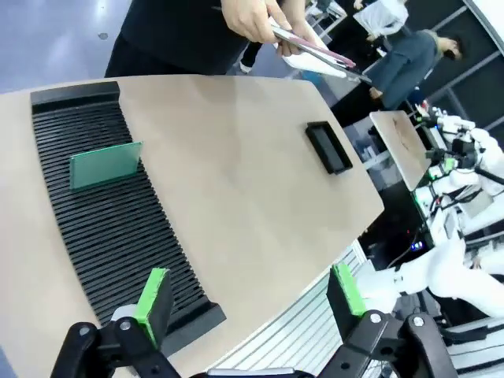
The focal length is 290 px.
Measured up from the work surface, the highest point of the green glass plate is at 8.2cm.
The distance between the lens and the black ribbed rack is 40.0cm.
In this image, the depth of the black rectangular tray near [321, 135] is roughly 93.2cm.
